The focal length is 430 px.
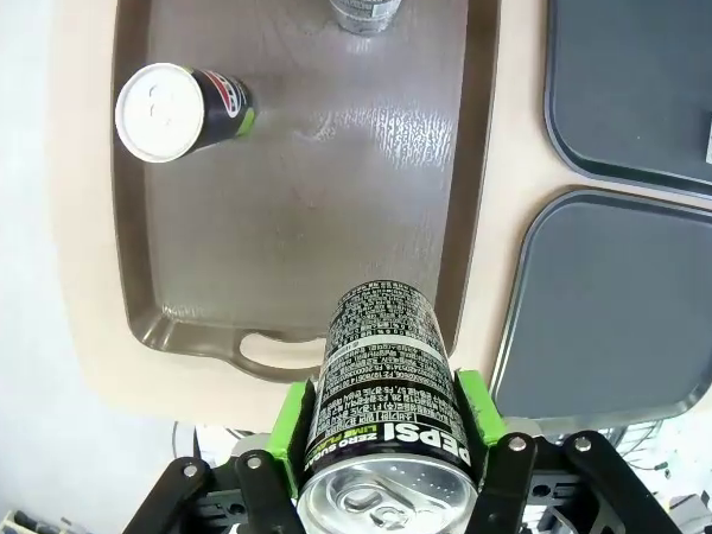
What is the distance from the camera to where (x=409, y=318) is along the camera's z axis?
0.530ft

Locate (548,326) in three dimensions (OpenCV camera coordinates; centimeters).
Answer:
(18.3, 5.7, 37.9)

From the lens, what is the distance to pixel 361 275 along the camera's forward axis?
356mm

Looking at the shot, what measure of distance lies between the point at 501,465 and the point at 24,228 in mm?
448

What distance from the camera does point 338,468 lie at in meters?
0.100

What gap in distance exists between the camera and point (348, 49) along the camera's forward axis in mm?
290

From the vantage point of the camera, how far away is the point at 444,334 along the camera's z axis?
1.203ft

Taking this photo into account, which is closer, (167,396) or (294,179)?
(294,179)

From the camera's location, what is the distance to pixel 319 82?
299 millimetres

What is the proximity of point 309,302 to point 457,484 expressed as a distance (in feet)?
0.897

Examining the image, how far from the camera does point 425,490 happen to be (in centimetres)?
10.1

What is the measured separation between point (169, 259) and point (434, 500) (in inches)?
12.36

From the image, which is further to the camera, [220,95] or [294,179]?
[294,179]

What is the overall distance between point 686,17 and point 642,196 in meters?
0.189

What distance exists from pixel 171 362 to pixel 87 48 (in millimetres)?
302

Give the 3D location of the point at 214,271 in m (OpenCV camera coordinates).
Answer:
(-0.120, 0.003, 0.353)

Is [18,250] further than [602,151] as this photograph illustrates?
Yes

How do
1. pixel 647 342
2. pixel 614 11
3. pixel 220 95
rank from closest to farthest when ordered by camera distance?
pixel 220 95 → pixel 614 11 → pixel 647 342

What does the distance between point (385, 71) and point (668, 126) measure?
0.268 m

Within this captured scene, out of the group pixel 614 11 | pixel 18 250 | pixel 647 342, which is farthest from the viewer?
pixel 647 342

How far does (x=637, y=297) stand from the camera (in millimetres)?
371

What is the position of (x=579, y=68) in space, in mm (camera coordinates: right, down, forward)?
(182, -163, 293)

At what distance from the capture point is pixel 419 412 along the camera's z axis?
0.114m
